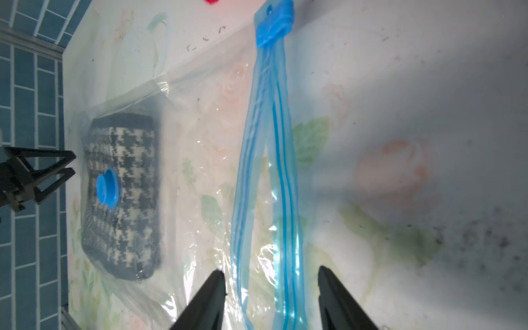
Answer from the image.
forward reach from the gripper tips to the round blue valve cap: 138 millimetres
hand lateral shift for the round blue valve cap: 200 millimetres left
